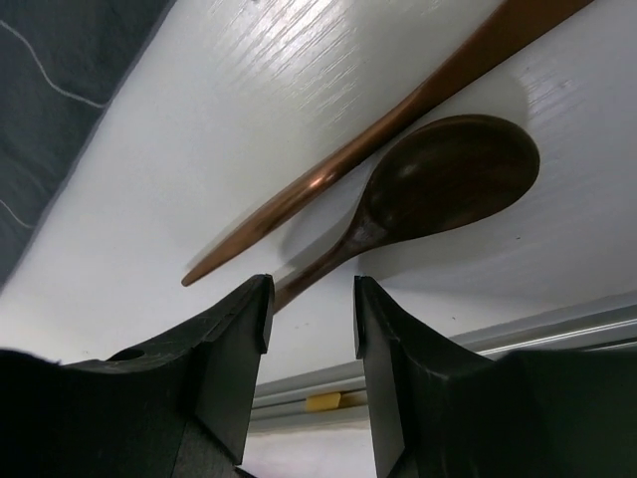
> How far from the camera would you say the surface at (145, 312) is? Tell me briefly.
Estimated at 22.7 centimeters.
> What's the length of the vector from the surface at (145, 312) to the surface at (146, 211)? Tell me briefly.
Roughly 8.8 centimeters.
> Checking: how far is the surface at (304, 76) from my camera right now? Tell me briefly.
Depth: 10.6 centimeters.
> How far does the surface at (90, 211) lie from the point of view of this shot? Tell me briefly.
Close to 17.6 centimeters.
